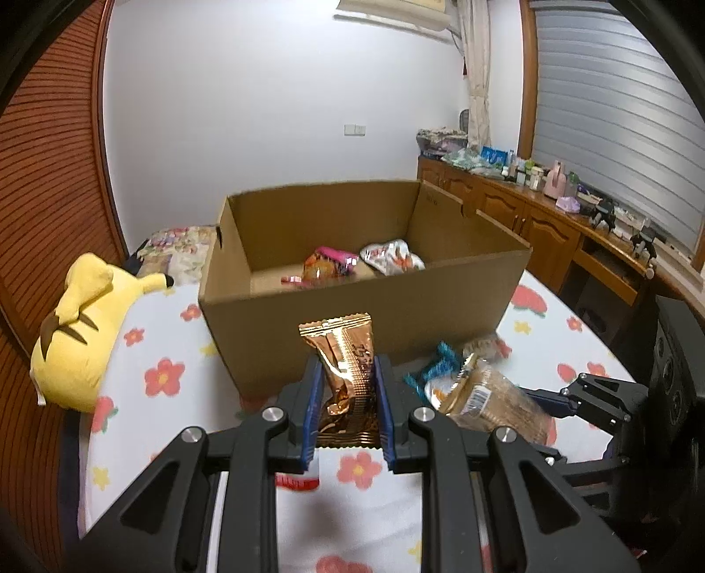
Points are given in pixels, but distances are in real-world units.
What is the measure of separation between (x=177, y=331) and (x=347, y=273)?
0.239 meters

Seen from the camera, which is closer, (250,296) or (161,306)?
(250,296)

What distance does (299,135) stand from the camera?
1.710 metres

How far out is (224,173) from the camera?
1.685 metres

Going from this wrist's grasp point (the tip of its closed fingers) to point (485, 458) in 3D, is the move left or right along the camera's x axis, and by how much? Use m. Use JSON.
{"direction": "right", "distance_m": 0.040}

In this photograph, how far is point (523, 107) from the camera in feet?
4.157

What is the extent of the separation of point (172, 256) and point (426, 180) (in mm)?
1927

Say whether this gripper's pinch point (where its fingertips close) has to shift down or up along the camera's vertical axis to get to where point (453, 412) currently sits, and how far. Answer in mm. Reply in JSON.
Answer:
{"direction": "down", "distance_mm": 46}

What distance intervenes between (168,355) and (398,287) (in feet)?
0.870

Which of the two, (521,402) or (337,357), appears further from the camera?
(521,402)

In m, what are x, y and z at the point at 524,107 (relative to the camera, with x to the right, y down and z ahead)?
(1.208, -1.287, 1.262)

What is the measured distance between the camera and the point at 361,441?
10.4cm

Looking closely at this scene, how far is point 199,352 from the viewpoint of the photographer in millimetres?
265

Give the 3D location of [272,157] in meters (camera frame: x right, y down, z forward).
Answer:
(-0.573, -0.981, 1.750)

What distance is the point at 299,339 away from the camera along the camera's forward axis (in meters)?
0.193

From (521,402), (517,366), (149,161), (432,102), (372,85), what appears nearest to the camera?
(521,402)

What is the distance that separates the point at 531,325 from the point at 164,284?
84.9 centimetres

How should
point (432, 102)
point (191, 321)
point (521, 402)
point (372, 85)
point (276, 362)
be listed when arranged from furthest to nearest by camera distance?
point (432, 102) > point (372, 85) > point (191, 321) > point (276, 362) > point (521, 402)

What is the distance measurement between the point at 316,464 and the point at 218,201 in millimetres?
2055

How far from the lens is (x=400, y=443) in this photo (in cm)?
7.0

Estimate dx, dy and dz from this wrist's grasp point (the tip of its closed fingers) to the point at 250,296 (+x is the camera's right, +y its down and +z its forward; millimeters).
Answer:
(-61, -32, 27)

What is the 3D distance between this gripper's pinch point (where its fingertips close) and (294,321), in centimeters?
6.5

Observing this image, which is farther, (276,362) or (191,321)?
(191,321)

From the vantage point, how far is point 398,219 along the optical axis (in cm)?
43.0

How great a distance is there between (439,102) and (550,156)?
41.35 inches

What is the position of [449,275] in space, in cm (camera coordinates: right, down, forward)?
(7.7, -1.3, 20.4)

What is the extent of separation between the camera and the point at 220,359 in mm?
260
